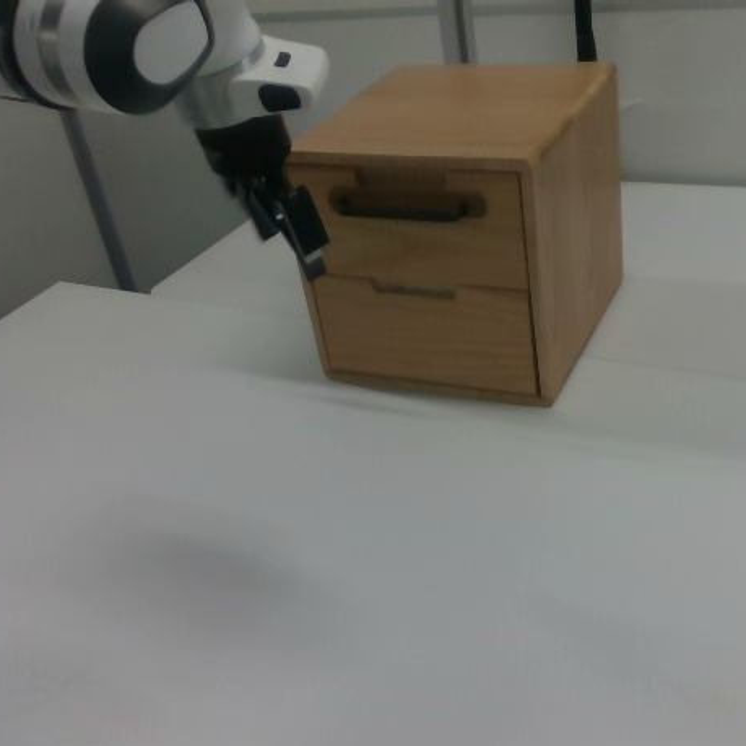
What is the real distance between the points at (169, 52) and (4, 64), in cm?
12.5
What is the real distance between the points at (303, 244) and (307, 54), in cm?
15.9
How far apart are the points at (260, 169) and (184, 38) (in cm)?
15.7
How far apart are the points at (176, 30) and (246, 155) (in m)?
0.148
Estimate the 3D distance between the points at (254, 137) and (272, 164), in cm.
3.1
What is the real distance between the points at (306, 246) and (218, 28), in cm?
19.5
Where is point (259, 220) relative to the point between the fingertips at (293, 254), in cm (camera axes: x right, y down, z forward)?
-3.5, -3.5, 0.9
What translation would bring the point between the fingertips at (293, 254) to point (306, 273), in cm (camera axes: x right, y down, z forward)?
1.9, 2.4, -4.1
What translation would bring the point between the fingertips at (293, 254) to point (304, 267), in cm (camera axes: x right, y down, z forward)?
1.8, 1.8, -4.6
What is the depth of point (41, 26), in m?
0.681
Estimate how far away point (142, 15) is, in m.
0.674
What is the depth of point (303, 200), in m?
0.847
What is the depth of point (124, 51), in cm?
67.1
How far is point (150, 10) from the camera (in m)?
0.678
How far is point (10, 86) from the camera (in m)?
0.729
